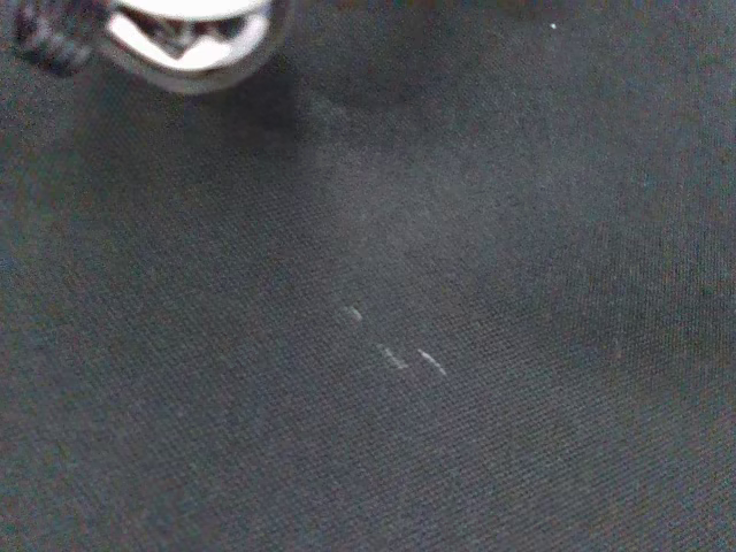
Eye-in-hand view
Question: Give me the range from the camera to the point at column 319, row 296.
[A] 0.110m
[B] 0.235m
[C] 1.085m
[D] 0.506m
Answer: A

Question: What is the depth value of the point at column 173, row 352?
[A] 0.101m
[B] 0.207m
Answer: A

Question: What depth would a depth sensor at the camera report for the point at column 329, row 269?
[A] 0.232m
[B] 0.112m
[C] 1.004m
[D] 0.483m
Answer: B

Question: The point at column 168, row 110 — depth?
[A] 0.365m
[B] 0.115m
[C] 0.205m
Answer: B

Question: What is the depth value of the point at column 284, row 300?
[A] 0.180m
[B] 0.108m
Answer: B

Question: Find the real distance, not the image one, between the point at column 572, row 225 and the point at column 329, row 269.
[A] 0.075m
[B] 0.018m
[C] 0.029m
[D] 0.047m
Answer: D

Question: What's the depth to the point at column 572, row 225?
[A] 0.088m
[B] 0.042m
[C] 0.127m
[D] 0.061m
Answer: C

